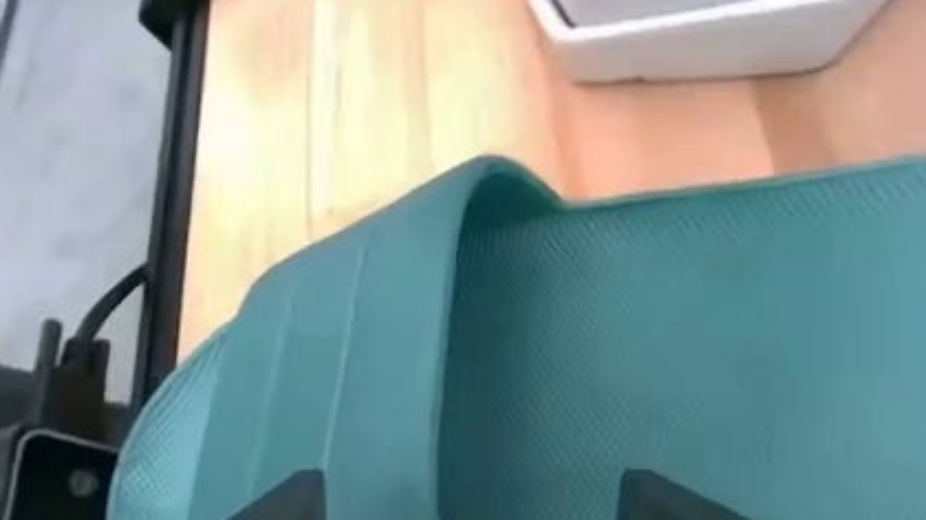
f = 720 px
Q1. how far left or right do the fingers have to go to be in line with the teal slide
Answer in a sentence.
A1. It comes to 6.7 cm to the right.

Q2. How should the TCP move vertically in its camera image, up or down, to point straight at the teal slide? Tell me briefly.
A2. In the picture, up.

Q3. After going 2 cm forward, am I still short of the teal slide? (Y/N)
A3. Y

